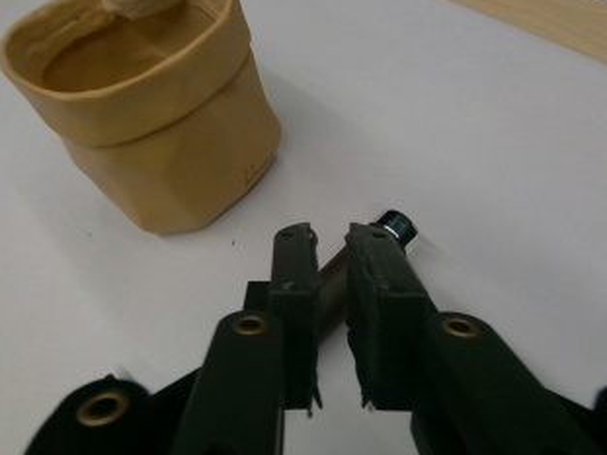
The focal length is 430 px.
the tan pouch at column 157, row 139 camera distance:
13.3 cm
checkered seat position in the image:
not in the image
